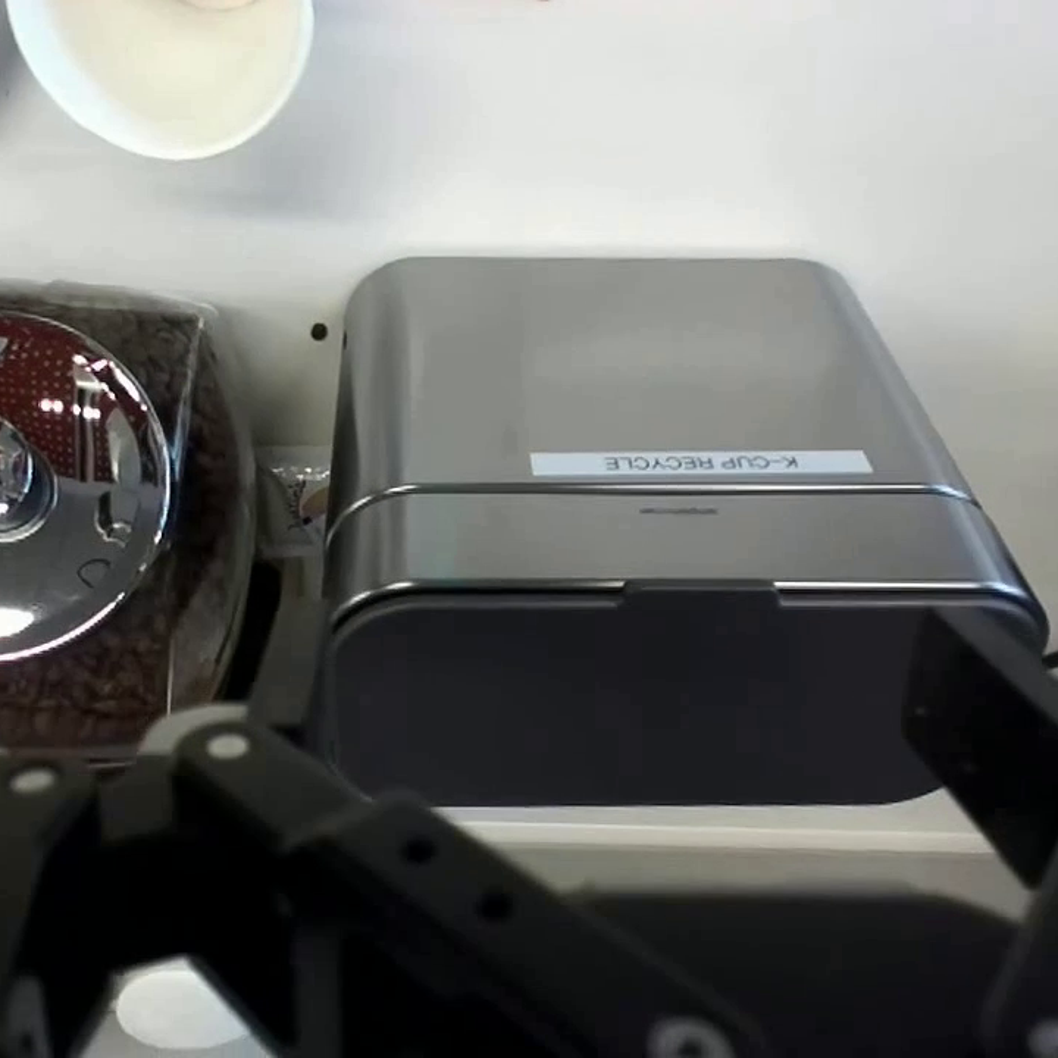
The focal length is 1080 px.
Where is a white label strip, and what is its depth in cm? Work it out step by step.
Position in the image: (554, 465)
Opposite edges: (531, 465), (867, 462)
Apparent size = sqrt((867 - 531)^2 + (465 - 462)^2) = 336 px
Physical size ≈ 11.8 cm
Distance = focal length * physical size / apparent size = 1080 * 11.8 / 336 = 37.9 cm
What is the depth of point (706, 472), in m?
0.375
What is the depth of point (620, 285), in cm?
47.1
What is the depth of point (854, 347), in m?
0.434
